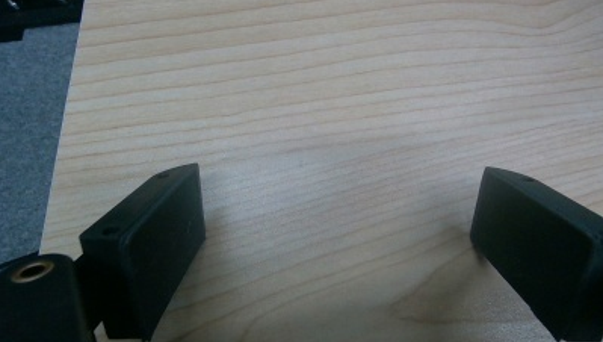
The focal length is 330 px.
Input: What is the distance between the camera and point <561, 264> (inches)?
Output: Approximately 2.5 in.
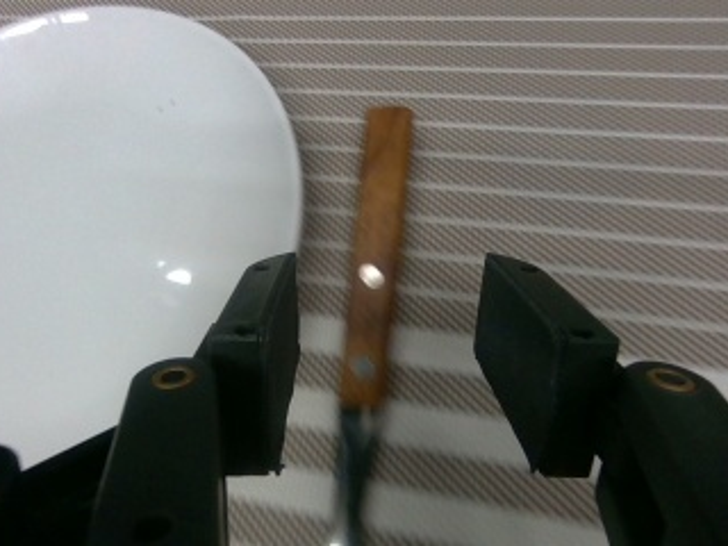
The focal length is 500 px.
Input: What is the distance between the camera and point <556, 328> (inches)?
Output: Approximately 3.0 in.
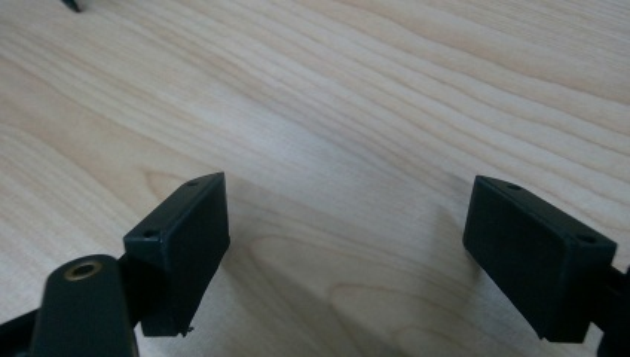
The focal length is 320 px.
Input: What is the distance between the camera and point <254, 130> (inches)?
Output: Approximately 4.9 in.
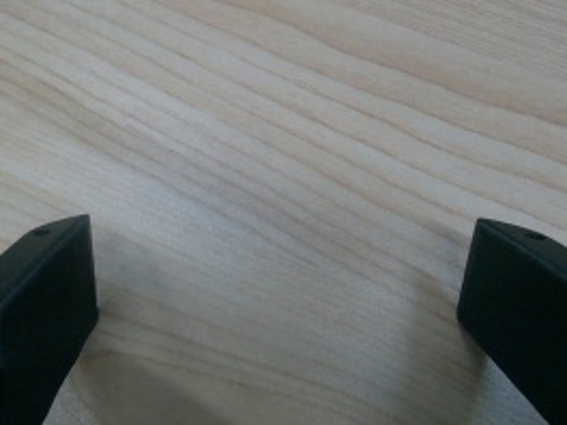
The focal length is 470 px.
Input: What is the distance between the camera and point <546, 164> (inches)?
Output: Approximately 5.2 in.
